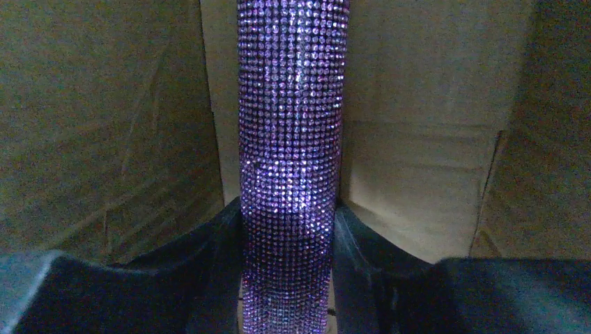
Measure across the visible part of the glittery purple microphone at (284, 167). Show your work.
Actual size ~ 3.7 cm
Edge pixels: (240, 167), (339, 167)
Apparent size = 339 - 240 = 99 px
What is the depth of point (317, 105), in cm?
10.2
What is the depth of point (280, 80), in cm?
9.8
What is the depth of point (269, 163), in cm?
10.5
